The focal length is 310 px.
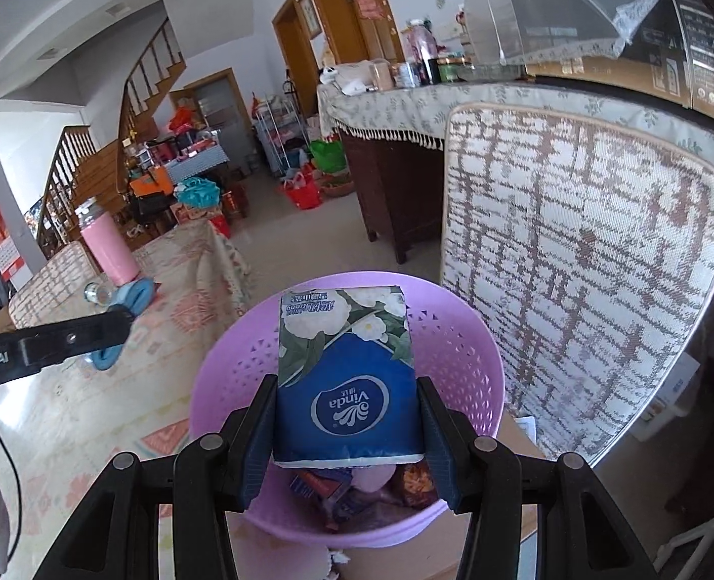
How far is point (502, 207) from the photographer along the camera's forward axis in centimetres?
36.9

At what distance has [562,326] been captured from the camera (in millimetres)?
325

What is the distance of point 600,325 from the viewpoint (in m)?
0.269

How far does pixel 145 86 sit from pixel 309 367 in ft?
18.000

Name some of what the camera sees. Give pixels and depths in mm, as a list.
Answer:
- blue tissue pack (346, 383): 104 mm
- purple basket (458, 357): 246 mm

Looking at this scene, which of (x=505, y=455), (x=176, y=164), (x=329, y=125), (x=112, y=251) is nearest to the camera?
(x=505, y=455)

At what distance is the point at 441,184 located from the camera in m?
1.501

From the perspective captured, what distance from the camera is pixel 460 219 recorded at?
45.8 cm

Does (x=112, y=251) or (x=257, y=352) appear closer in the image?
(x=257, y=352)

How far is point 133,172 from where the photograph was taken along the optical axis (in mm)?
2160

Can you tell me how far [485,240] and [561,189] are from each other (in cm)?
15.9

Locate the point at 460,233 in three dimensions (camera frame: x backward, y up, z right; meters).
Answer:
(-0.469, 0.090, 0.165)

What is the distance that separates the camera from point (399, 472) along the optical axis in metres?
0.242

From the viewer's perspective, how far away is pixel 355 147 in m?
1.405

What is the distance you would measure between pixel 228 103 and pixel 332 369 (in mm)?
5323

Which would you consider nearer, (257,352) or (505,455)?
(505,455)

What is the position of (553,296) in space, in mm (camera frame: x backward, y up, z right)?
(-330, -5, 244)

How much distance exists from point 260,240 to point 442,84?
194.0cm
